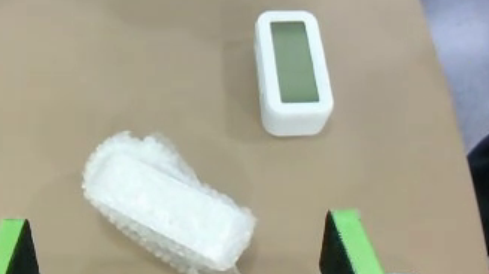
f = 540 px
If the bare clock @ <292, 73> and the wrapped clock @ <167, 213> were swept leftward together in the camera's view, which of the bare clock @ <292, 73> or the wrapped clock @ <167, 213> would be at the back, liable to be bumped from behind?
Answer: the bare clock
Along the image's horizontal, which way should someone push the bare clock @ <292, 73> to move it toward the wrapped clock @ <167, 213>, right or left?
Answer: left
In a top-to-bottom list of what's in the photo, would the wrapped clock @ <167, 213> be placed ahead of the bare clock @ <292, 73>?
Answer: no
